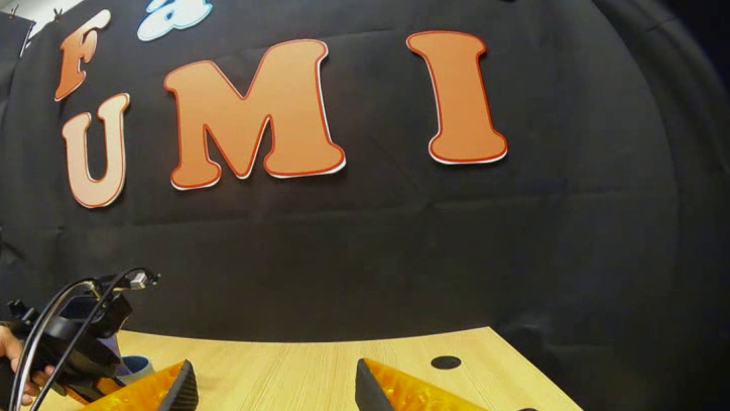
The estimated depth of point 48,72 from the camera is 0.56 metres.
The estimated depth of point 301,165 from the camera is 0.55 metres.
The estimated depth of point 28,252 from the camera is 0.55 metres.
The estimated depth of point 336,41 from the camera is 0.54 metres.
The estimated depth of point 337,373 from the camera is 0.45 metres.
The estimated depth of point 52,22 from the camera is 0.56 metres.
